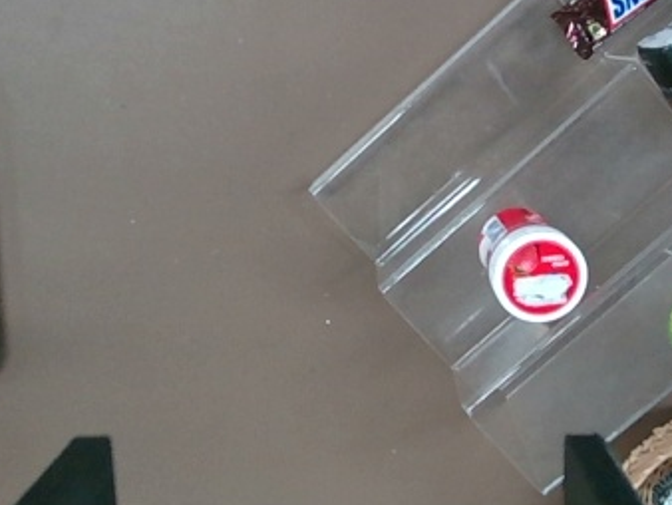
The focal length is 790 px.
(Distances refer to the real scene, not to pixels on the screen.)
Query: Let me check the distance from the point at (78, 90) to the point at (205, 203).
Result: Best guess: 12.9cm.
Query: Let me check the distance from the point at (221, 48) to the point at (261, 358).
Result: Best guess: 24.8cm.
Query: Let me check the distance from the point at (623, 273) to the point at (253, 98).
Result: Best guess: 30.2cm.
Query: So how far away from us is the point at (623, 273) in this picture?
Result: Its depth is about 55.1cm.
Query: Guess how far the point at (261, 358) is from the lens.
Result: Roughly 65.2cm from the viewpoint.
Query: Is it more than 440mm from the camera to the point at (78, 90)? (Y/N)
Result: Y
